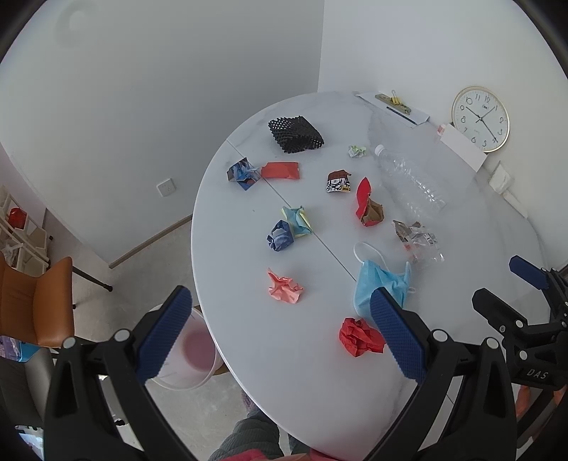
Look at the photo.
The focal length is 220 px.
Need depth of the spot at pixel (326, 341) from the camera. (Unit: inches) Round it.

12

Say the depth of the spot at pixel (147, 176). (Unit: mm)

941

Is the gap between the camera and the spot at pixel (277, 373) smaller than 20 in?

Yes.

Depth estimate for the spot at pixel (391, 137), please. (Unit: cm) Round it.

59

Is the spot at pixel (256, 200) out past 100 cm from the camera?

No.

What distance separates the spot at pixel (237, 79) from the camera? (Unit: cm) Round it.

85

